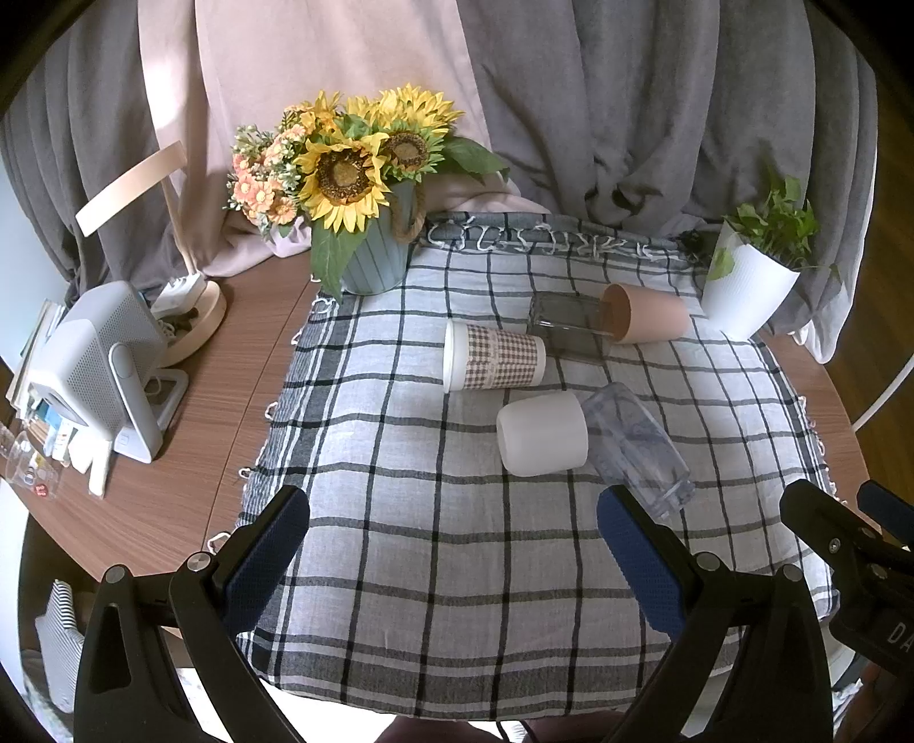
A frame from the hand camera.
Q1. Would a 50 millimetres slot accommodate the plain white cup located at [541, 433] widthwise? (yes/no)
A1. No.

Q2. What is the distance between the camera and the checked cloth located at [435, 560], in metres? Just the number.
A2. 0.258

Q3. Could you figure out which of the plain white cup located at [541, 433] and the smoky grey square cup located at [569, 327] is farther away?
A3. smoky grey square cup

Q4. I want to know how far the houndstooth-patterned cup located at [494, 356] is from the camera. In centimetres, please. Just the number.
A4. 31.6

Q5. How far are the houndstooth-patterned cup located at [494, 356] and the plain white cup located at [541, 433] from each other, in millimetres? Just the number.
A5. 88

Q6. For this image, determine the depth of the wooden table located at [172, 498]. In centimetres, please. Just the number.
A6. 28.5

